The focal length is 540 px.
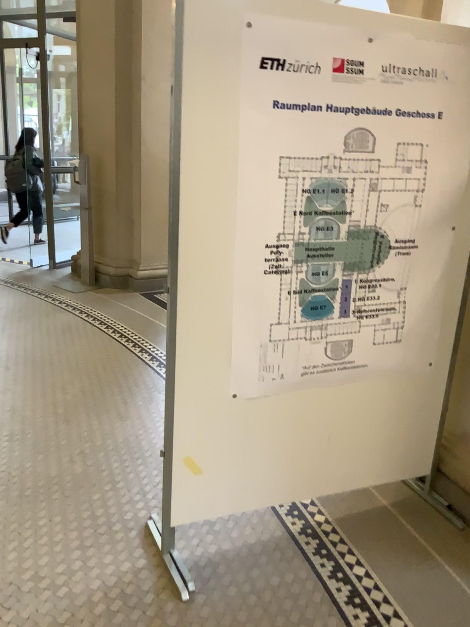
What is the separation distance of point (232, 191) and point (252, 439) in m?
0.93

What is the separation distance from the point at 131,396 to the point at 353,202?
2016 mm

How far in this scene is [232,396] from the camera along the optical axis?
194 cm

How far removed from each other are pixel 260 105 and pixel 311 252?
52cm

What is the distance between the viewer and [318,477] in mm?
2215

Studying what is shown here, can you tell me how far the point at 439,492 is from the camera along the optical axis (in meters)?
2.44

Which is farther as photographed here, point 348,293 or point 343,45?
point 348,293

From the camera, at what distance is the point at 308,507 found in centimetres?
235

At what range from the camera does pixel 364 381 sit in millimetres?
2136

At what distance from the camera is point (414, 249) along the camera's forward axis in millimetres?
2032

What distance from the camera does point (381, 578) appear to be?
200cm

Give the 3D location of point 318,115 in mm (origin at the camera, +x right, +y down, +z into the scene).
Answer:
(272, -641, 1736)

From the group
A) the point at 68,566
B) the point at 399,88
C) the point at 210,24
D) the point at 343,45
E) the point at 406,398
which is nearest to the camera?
the point at 210,24

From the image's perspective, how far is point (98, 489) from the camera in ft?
7.89

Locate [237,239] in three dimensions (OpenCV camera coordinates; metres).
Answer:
(0.01, -0.24, 1.77)

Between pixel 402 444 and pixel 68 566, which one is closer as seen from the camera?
pixel 68 566

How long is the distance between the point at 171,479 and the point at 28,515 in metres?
0.71

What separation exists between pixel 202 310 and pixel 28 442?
4.91ft

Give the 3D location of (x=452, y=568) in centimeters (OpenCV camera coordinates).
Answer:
(84, 98, 207)

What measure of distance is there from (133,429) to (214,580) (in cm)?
116

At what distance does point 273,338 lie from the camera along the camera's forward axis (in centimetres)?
192

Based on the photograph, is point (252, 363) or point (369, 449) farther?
point (369, 449)

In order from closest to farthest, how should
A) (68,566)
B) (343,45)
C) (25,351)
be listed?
(343,45)
(68,566)
(25,351)
